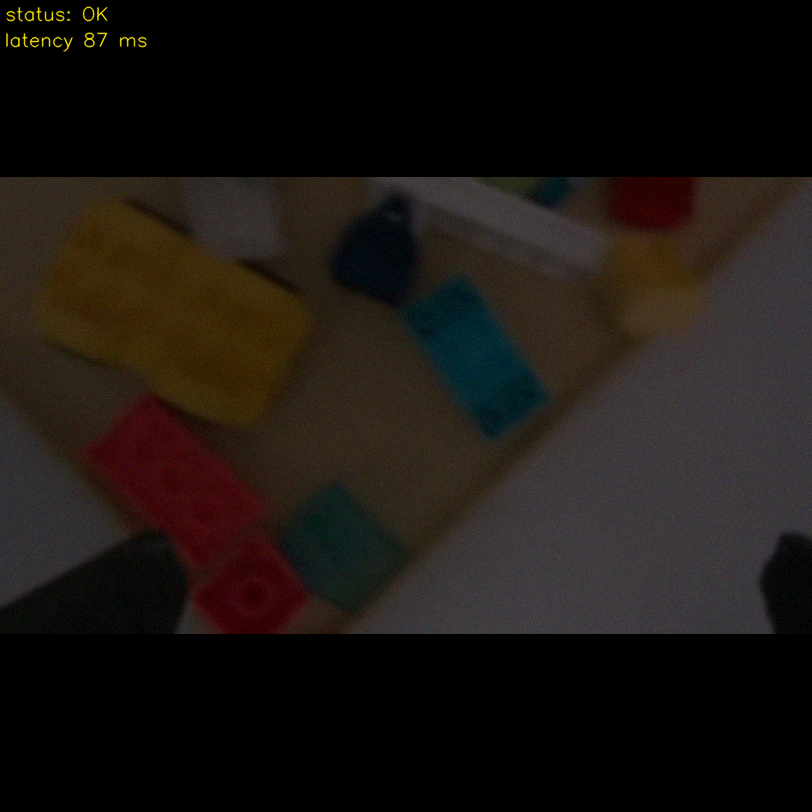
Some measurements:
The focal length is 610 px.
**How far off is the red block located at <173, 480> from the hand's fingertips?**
about 6.9 inches

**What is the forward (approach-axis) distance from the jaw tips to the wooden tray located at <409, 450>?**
about 5.5 inches

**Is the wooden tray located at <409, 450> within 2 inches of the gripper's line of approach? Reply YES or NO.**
NO

